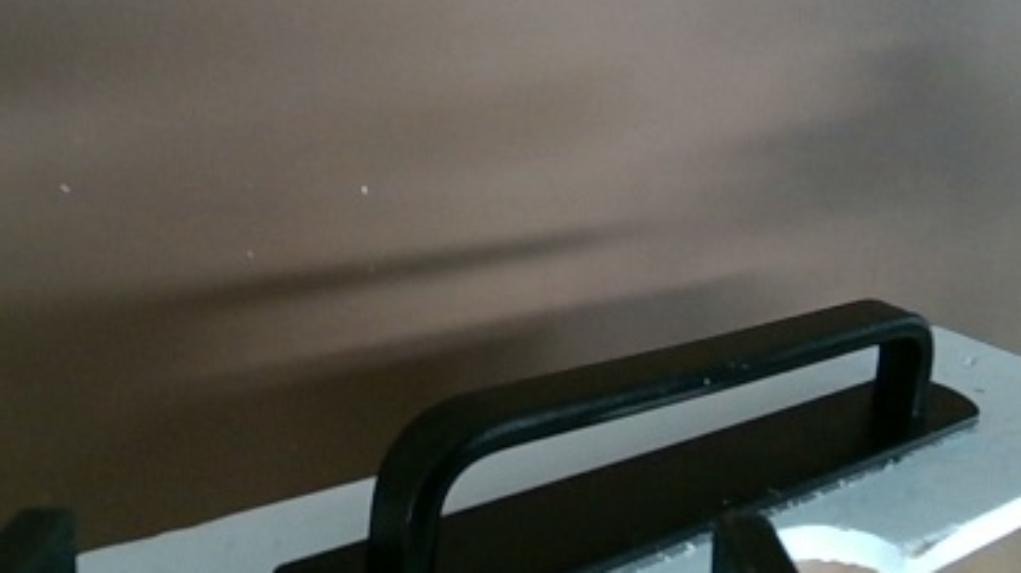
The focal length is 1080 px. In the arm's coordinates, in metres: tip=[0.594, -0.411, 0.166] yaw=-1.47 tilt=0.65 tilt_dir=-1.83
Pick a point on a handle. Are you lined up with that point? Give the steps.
Handle: pixel (477, 424)
Where the gripper would land if lowered straight down: (71, 216)
Error right in the image ≈ 0.043 m
Error up in the image ≈ -0.017 m
Image right, in the arm's axes = (cos(yaw), sin(yaw)) = (cos(-1.47), sin(-1.47)) = (0.101, -0.995)
Image up, in the arm's axes = (-sin(yaw), cos(yaw)) = (0.995, 0.101)
Move = error right × image right + error up × image up = 0.043 × (0.101, -0.995) + (-0.017) × (0.995, 0.101) = (-0.013, -0.045) m
Target = tip + move = (0.594, -0.411) + (-0.013, -0.045) = (0.581, -0.456) m
Length of the move = √((-0.013)² + (-0.045)²) = 0.047 m
Lined up (within 0.02 m)? 0.047 ≥ 0.02, so no
